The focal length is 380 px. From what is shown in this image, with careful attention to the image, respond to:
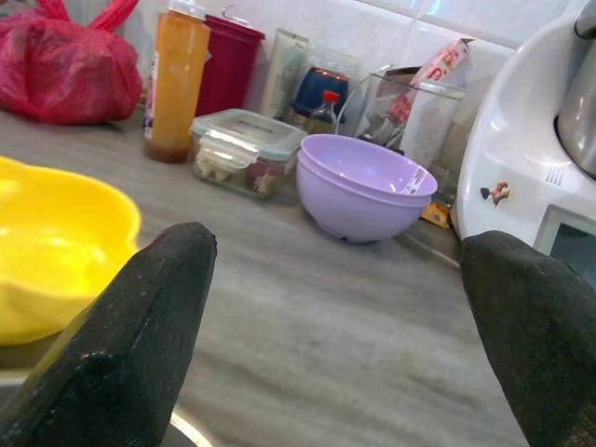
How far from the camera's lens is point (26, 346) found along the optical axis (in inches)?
6.57

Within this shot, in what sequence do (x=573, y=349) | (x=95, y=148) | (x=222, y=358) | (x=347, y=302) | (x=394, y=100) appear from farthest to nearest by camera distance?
(x=394, y=100) > (x=95, y=148) > (x=347, y=302) > (x=222, y=358) > (x=573, y=349)

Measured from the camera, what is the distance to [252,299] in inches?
10.10

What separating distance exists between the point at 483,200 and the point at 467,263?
11.89 inches

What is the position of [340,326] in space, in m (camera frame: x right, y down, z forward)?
(0.029, 0.074, 0.259)

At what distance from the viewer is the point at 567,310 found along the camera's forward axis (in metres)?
0.064

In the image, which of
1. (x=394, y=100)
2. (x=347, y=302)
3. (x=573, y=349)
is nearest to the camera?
(x=573, y=349)

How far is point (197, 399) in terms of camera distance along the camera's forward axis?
6.92 inches

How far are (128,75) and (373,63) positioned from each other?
365mm

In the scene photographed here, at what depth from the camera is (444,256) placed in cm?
41.0

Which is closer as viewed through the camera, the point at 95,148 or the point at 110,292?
the point at 110,292

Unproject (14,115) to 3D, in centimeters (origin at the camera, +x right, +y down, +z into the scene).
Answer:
(-31.3, -11.3, 41.6)

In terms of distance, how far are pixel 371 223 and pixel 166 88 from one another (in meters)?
0.254

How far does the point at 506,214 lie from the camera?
35.9cm

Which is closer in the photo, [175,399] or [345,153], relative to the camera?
[175,399]

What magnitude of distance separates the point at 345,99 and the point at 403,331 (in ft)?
1.324

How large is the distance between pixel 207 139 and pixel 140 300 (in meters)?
0.342

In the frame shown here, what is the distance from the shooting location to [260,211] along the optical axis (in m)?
0.386

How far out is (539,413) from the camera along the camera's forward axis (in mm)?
69

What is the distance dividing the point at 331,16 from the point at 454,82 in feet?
0.723

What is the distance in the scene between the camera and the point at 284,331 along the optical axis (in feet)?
0.776

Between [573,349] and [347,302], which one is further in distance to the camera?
[347,302]

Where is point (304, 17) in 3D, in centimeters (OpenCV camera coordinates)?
(1.1, -32.7, 61.1)
